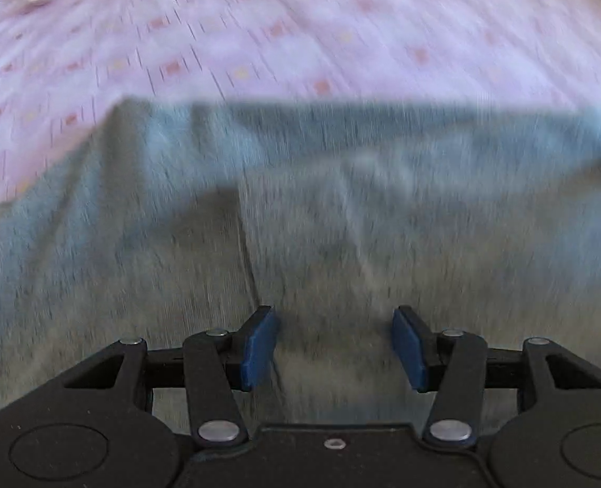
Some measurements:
Query: which one closer to camera, pixel <193, 356> or pixel <553, 151>?
Result: Pixel <193, 356>.
Query: What's the z-distance of pixel <501, 60> from the camera, in inches?
Result: About 10 in.
Query: Work out how far pixel <553, 151> is from pixel <438, 174>. Measure in inches.
Result: About 4 in.
